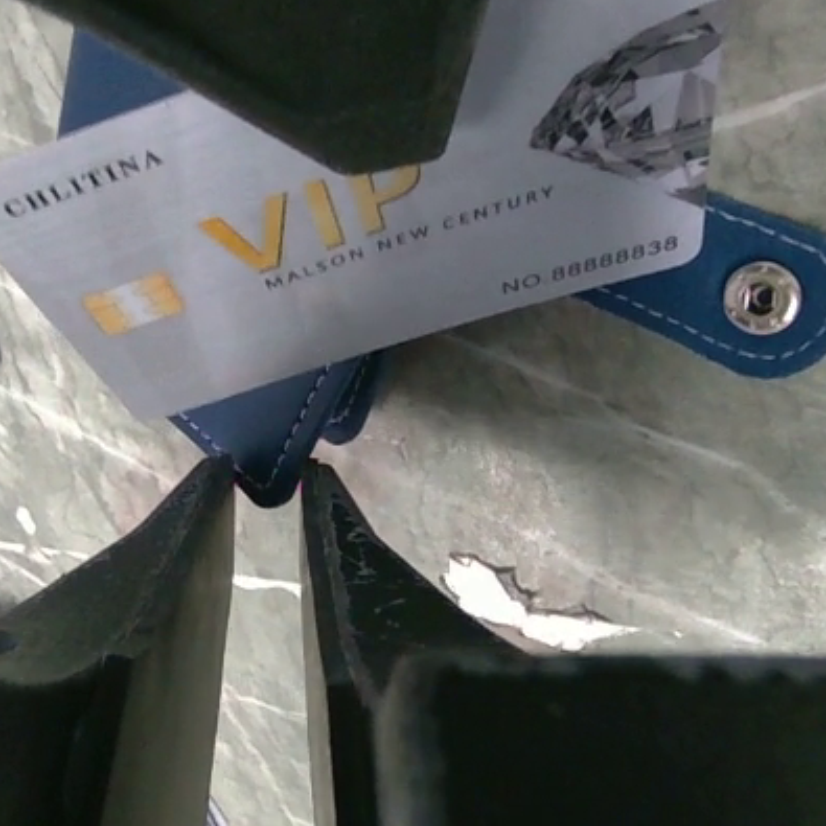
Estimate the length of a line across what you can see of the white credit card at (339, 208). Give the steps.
Physical size ≈ 8.5 cm
Endpoints: (48, 315), (715, 71)
Size in pixels = √((715 - 48)² + (315 - 71)²) = 710 px
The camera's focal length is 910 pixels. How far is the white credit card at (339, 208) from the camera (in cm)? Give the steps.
Depth = focal length · physical size / size in pixels = 910 · 8.5 / 710 = 10.9 cm
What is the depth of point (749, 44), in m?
0.117
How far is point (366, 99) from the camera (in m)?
0.087
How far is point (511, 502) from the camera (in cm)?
15.8
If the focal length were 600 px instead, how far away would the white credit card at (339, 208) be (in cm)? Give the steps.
Depth = focal length · physical size / size in pixels = 600 · 8.5 / 710 = 7.2 cm
